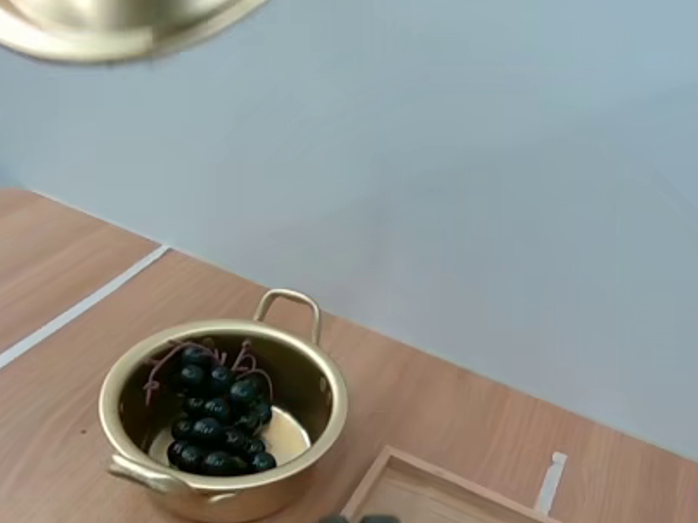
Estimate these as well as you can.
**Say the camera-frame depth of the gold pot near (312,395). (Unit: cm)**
50.6 cm, roughly.

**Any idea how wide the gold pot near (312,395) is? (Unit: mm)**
Just about 168 mm.

